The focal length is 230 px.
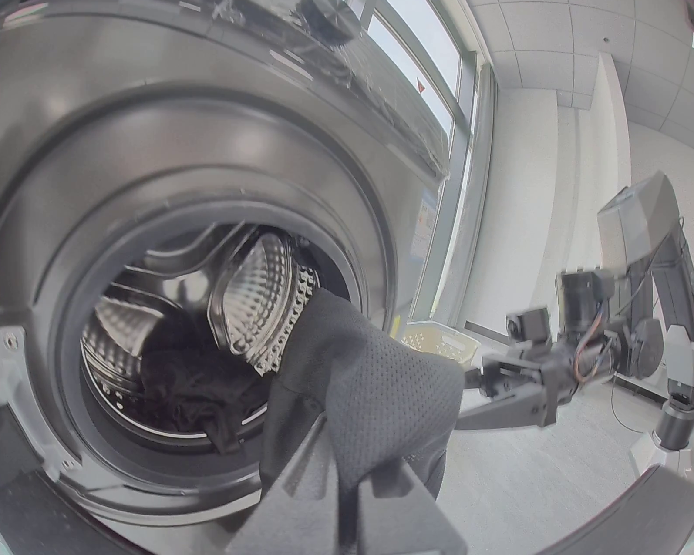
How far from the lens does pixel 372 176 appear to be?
0.750ft

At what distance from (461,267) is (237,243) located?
209.7 cm

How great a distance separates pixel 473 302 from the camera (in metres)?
2.181

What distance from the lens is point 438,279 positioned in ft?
6.595

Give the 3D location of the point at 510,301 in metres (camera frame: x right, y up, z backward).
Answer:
(1.638, -0.219, -1.972)

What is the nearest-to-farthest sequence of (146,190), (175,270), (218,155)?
1. (146,190)
2. (218,155)
3. (175,270)

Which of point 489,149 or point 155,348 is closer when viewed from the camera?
point 155,348

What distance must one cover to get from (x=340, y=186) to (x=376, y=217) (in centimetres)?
6.5

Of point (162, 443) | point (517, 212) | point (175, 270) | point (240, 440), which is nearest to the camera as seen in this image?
point (162, 443)

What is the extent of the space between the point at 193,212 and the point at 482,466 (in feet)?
3.253

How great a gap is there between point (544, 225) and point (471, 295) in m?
1.018

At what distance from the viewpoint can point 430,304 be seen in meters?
2.026

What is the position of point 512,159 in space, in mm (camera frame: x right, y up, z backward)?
(1671, 1221, -1853)

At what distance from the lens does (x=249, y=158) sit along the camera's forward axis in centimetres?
14.6

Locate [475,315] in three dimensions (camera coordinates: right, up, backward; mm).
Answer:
(1354, -389, -2178)

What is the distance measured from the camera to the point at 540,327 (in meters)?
0.167

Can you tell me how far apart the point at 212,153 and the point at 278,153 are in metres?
0.051

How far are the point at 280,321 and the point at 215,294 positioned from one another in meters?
0.186

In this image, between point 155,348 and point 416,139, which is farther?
point 155,348

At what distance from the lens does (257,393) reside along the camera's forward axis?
1.126 feet

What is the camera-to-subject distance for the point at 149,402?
0.916 feet

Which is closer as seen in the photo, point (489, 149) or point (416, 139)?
point (416, 139)

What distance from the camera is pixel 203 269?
0.374 metres
